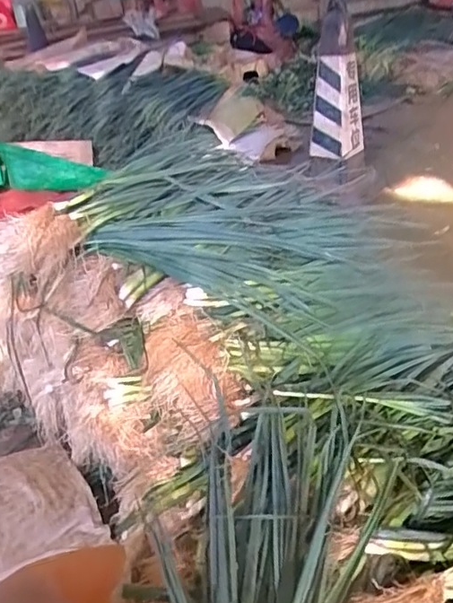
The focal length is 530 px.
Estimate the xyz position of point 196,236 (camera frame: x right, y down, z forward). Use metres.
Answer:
(-0.059, -0.129, 1.055)

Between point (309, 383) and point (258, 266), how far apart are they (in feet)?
0.831

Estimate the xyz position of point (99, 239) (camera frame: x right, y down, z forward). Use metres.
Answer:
(-0.253, -0.124, 1.058)

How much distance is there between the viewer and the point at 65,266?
40.23 inches

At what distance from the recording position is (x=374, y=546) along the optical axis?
628 millimetres

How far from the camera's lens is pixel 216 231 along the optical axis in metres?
1.075

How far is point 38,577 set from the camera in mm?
460

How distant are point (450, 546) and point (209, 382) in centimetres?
42.1

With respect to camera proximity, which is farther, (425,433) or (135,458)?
(135,458)

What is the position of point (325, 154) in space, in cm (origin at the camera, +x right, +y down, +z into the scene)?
(43.0, -64.0, 232.4)

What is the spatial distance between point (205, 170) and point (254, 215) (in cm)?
22.9

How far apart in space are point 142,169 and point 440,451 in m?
0.842

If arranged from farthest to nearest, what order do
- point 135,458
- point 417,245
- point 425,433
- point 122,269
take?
point 417,245 > point 122,269 > point 135,458 > point 425,433

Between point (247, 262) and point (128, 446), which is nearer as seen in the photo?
point (128, 446)

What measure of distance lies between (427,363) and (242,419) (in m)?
0.381

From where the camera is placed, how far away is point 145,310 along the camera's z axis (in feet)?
3.184

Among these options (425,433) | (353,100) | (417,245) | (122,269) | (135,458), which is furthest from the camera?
(353,100)

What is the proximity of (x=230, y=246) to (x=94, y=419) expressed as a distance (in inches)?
16.43

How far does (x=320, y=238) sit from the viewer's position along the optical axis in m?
1.169

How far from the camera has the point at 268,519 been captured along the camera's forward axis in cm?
63.5

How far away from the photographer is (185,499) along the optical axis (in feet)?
2.579

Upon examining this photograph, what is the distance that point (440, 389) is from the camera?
90.5 centimetres

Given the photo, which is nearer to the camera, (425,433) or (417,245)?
(425,433)
